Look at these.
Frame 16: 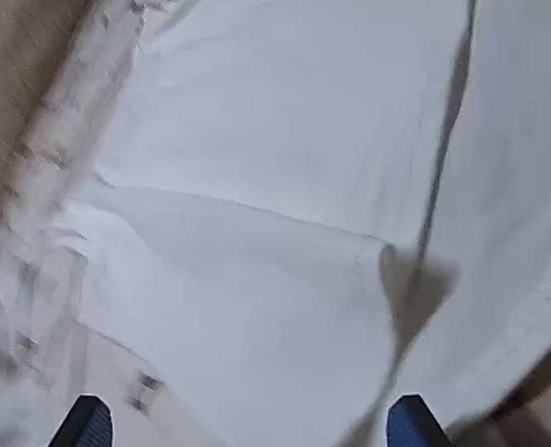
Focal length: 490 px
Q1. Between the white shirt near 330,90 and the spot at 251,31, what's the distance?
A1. 11.5 cm

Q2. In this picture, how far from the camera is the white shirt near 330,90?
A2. 21.5 cm

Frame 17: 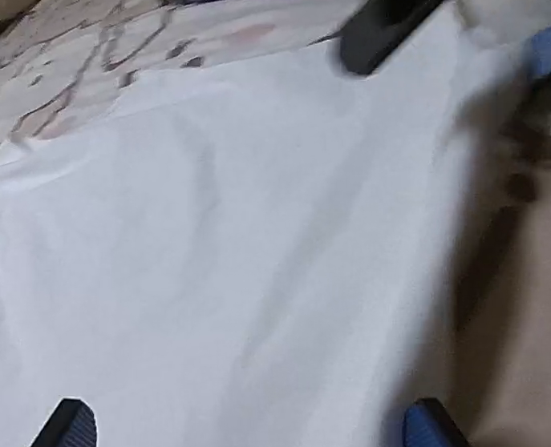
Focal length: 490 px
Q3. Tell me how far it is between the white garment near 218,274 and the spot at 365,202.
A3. 6.9 cm

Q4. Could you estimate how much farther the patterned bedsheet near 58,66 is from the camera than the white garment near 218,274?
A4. 35.6 cm

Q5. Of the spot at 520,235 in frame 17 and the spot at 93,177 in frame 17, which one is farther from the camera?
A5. the spot at 93,177 in frame 17

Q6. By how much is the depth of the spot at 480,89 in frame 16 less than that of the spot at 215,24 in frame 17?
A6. 25.3 cm

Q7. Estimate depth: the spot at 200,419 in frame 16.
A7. 19.6 cm

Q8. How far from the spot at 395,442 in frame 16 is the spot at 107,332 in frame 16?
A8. 23.3 cm

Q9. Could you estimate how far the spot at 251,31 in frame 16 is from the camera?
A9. 30.2 cm

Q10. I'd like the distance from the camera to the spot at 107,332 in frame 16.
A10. 29.1 cm

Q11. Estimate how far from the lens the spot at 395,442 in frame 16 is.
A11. 10.1 cm

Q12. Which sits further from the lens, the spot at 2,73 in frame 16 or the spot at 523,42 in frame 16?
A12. the spot at 2,73 in frame 16

